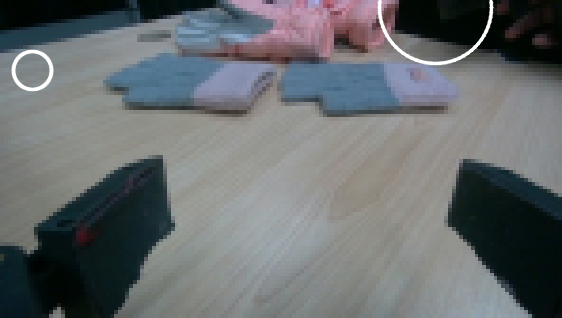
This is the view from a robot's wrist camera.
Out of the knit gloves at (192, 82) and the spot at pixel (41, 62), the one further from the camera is the spot at pixel (41, 62).
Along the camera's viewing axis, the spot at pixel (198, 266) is 138 millimetres out.
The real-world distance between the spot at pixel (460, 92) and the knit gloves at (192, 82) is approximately 263 millimetres.
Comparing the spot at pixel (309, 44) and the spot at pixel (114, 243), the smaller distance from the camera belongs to the spot at pixel (114, 243).
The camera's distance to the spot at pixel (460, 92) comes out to 285 millimetres.
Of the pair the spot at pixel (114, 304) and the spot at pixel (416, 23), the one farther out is the spot at pixel (416, 23).
